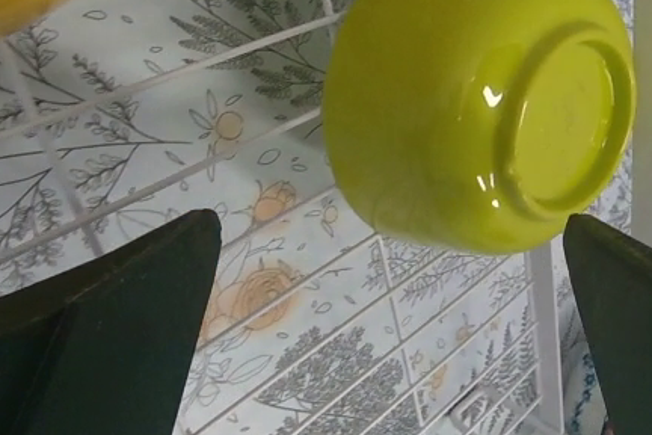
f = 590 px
1. Ignoring the half of the frame that the part of the dish rack at (x=495, y=422) is in, which half remains to look at, right or left?
left
2. If this photo were rotated 360 degrees, which side would the dish rack at (x=495, y=422) be on, right or left?
right
